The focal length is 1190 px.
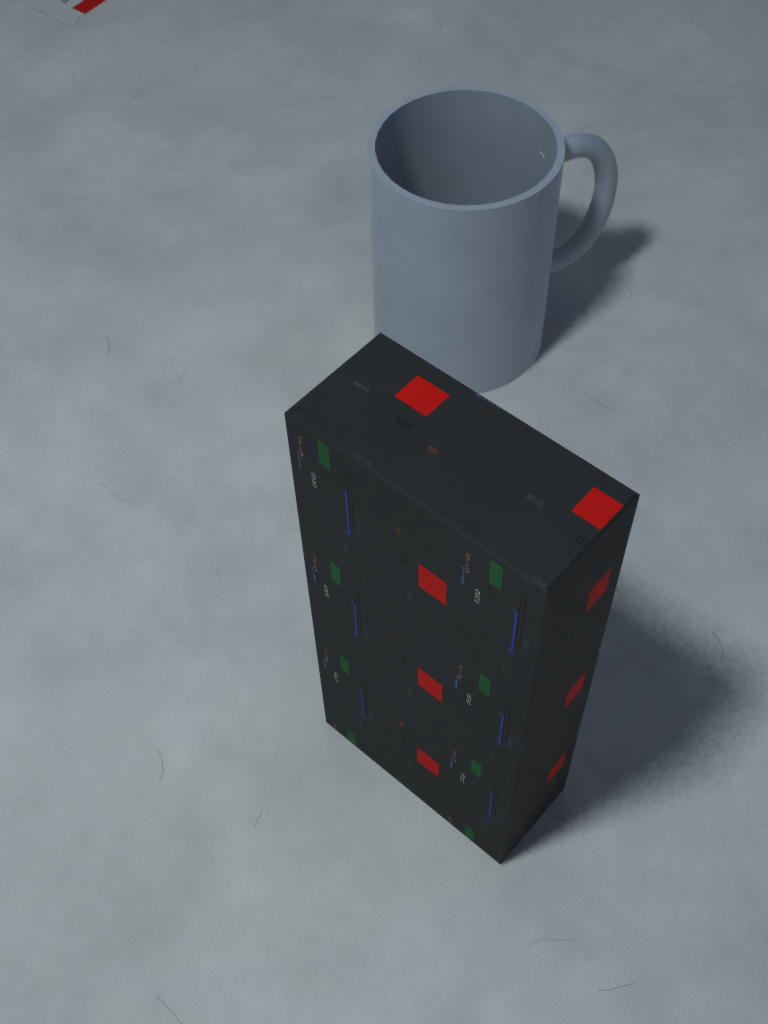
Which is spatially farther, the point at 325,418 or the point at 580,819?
the point at 580,819

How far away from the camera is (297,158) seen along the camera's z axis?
0.627 meters

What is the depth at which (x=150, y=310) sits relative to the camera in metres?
0.563

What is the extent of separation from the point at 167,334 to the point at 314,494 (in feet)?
0.869

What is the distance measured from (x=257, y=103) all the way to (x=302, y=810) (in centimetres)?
40.7

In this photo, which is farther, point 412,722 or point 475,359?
point 475,359

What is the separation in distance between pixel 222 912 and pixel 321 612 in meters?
0.112

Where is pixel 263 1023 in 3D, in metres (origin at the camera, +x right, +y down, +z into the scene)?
(-0.038, 0.162, 0.377)

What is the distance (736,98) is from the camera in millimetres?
649

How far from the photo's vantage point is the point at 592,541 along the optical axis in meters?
0.271

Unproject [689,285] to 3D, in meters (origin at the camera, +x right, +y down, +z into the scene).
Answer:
(0.145, -0.107, 0.566)

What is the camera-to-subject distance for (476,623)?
0.975ft

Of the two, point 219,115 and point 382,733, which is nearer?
point 382,733

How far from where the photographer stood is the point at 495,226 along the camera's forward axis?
0.452 m

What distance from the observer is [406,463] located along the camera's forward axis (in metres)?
0.284

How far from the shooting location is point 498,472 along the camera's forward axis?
28.2 cm

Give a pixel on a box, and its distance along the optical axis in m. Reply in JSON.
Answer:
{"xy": [453, 585], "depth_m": 0.292}

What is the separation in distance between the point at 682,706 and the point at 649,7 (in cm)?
45.5
